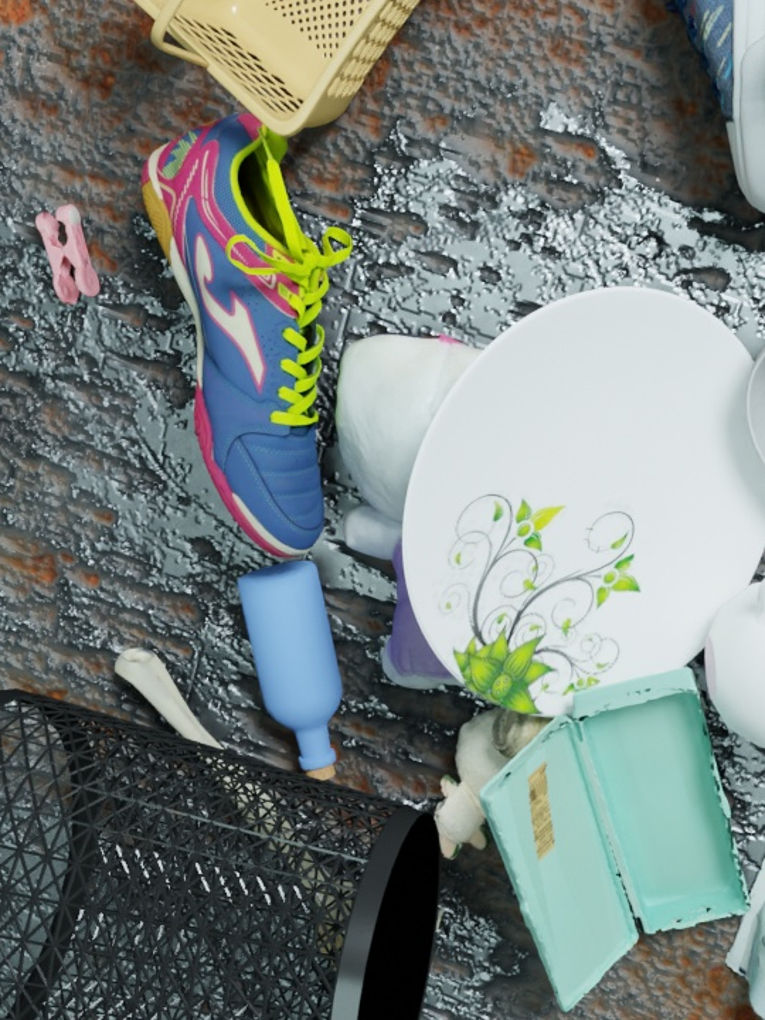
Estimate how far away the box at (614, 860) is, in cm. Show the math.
Edge pixels: (579, 693), (668, 931)
Actual span across the view ≈ 13.8 cm
Span in the image = √((668 - 579)² + (931 - 693)²) = 254 px
Focal length ≈ 1300 px
Distance = focal length × actual span / span in the image = 1300 × 13.8 / 254 = 70.6 cm
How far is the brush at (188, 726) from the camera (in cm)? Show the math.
Edge pixels: (125, 651), (370, 943)
Actual span across the view ≈ 23.6 cm
Span in the image = √((370 - 125)² + (943 - 651)²) = 381 px
Distance = focal length × actual span / span in the image = 1300 × 23.6 / 381 = 80.5 cm
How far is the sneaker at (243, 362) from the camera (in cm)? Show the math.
Edge pixels: (218, 119), (313, 544)
Actual span across the view ≈ 23.7 cm
Span in the image = √((313 - 218)² + (544 - 119)²) = 435 px
Distance = focal length × actual span / span in the image = 1300 × 23.7 / 435 = 70.8 cm
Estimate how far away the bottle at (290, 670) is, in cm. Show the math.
Edge pixels: (274, 564), (321, 778)
Actual span across the view ≈ 13.1 cm
Span in the image = √((321 - 274)² + (778 - 564)²) = 219 px
Distance = focal length × actual span / span in the image = 1300 × 13.1 / 219 = 77.8 cm
